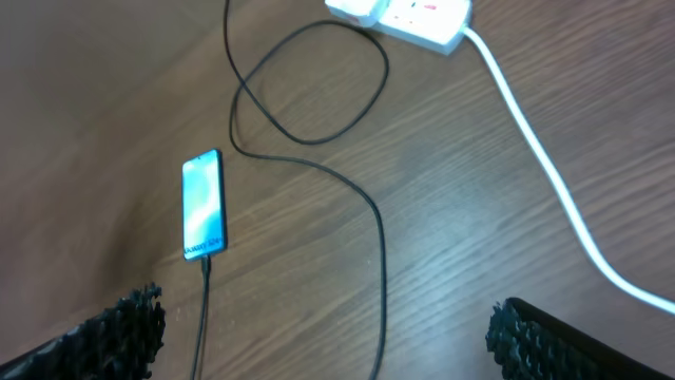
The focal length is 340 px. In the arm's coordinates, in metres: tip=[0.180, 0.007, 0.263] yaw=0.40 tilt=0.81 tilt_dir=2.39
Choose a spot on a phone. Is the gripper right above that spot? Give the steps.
Phone: at (205, 228)
Where the gripper would land: (446, 300)
Offset right in the image ≈ -0.321 m
Offset up in the image ≈ 0.093 m
Image right, in the arm's axes = (cos(yaw), sin(yaw)) = (cos(0.40), sin(0.40)) = (0.921, 0.389)
Image up, in the arm's axes = (-sin(yaw), cos(yaw)) = (-0.389, 0.921)
Move = offset right × image right + offset up × image up = -0.321 × (0.921, 0.389) + 0.093 × (-0.389, 0.921) = (-0.332, -0.039) m
New position = tip + move = (0.180, 0.007) + (-0.332, -0.039) = (-0.152, -0.032) m
Length of the move = √((-0.332)² + (-0.039)²) = 0.334 m
Lined up (within 0.02 m)? 0.334 ≥ 0.02, so no
